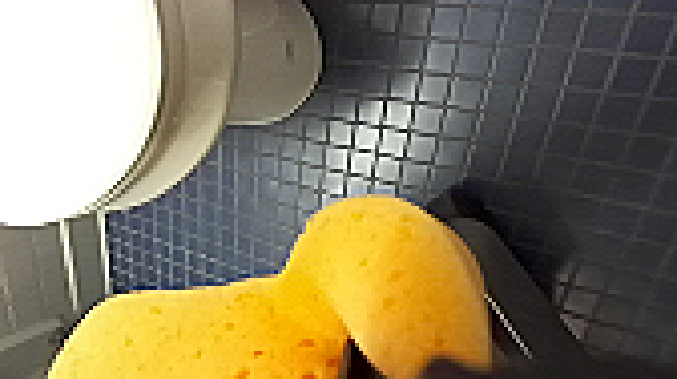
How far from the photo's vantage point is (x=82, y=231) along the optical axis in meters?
1.00

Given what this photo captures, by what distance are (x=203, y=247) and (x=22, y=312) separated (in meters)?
0.49

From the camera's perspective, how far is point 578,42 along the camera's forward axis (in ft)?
1.65

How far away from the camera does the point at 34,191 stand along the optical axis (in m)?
0.31

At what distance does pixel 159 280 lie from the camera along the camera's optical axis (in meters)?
1.06

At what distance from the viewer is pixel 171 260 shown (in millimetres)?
1010

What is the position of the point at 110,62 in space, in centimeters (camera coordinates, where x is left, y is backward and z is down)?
(15.6, -25.0, -9.3)

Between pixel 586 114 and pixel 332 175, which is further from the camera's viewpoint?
pixel 332 175

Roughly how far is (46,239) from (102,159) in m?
0.87

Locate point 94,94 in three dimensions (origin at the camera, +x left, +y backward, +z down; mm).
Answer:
(173, -259, -73)

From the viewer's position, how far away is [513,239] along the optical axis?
620mm

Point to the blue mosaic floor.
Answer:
(425, 122)

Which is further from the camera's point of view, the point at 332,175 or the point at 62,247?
the point at 62,247

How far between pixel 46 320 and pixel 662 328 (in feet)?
4.57

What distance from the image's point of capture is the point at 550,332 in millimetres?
433

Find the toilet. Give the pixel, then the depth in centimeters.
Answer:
(191, 102), 29.1 centimeters

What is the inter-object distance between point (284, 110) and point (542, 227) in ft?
1.65

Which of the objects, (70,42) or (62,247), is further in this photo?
(62,247)

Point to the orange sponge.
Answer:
(332, 292)

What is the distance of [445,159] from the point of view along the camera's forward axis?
0.62 m
